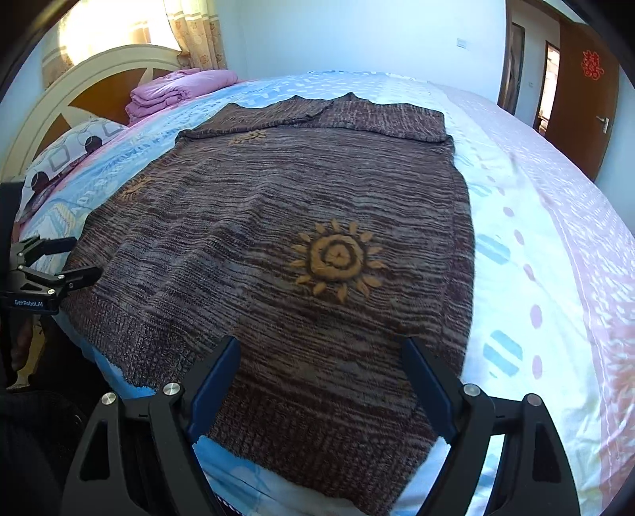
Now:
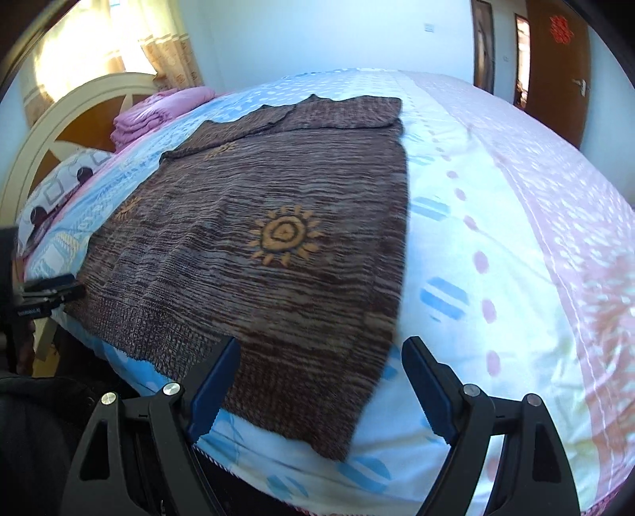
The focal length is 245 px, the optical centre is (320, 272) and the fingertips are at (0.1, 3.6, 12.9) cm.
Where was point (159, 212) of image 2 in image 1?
[172, 199]
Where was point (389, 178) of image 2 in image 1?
[451, 206]
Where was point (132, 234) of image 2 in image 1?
[137, 222]
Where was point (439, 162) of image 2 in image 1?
[495, 195]
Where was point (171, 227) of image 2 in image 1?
[186, 222]
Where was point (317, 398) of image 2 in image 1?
[370, 459]
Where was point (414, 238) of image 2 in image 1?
[479, 283]
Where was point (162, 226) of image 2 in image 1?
[174, 218]
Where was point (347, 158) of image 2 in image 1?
[402, 172]
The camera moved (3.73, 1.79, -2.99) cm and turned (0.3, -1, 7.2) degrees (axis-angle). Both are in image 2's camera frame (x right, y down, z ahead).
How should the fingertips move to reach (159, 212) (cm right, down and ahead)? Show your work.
Match in image 1: (172, 199)
Lens distortion: too large to triangulate
Depth by eye ≈ 22.2 cm
Right of the camera ≈ -17.9 cm
Down from the camera ≈ -6.7 cm
Offset = (right, down, depth) - fingertips = (-17.9, -6.7, 22.2) - (0.1, 3.6, 12.9) = (-18.0, -10.3, 9.3) cm
If I closed now, would that point be between the fingertips? no
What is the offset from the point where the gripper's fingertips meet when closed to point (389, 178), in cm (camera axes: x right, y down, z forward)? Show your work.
Match in image 1: (451, 206)
Lens distortion: too large to triangulate
Depth by eye ≈ 18.9 cm
Right of the camera ≈ 5.8 cm
Down from the camera ≈ -7.9 cm
Offset = (right, down, depth) - fingertips = (5.8, -7.9, 18.9) - (0.1, 3.6, 12.9) = (5.7, -11.5, 6.0) cm
If I closed now, would that point be between the fingertips? no
